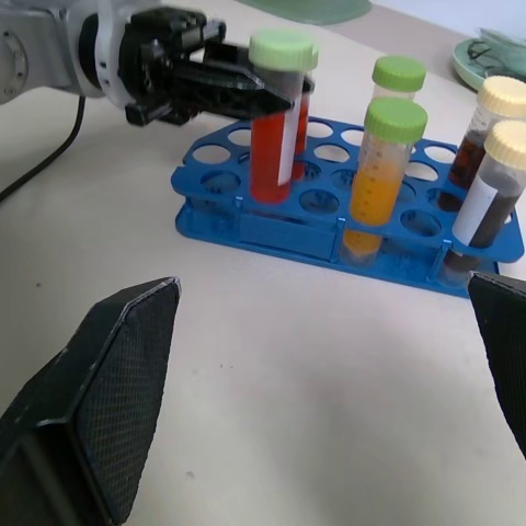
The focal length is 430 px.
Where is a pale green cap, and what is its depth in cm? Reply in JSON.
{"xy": [393, 119], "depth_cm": 23.5}
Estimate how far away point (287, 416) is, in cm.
22.9
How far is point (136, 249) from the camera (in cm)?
30.2
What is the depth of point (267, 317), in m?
0.272
